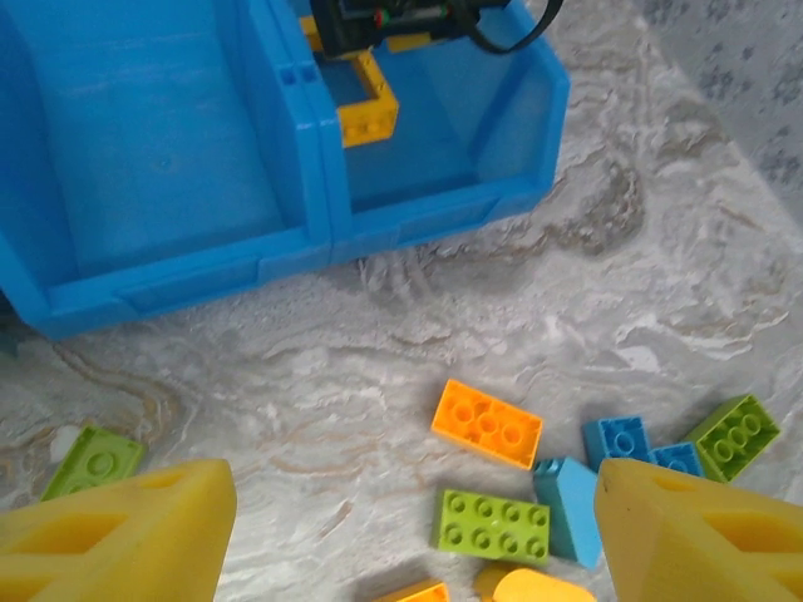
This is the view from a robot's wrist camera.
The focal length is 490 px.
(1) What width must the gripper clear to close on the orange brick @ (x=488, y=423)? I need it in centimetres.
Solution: 3.2 centimetres
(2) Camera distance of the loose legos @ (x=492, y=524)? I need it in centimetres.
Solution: 27.3 centimetres
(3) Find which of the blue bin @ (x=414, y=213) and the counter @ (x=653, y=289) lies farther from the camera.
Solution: the counter
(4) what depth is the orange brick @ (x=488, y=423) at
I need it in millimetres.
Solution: 294 millimetres
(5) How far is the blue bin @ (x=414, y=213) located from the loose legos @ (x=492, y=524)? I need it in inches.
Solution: 7.2 inches
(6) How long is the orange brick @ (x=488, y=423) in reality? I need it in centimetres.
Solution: 6.4 centimetres
